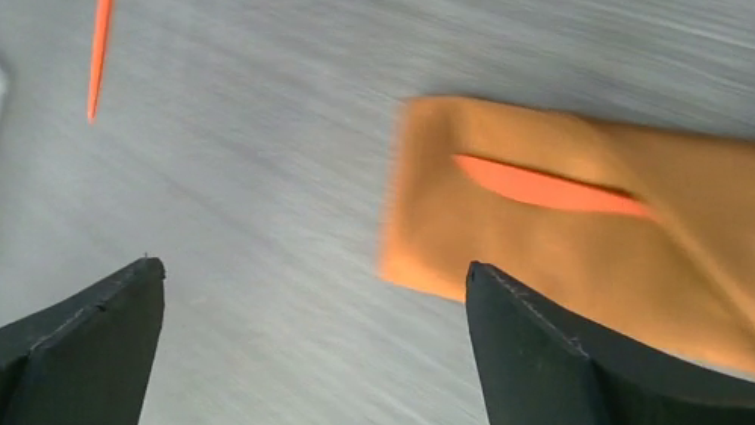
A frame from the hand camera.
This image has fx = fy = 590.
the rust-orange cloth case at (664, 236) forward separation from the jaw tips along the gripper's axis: 5 cm
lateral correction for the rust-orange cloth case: right
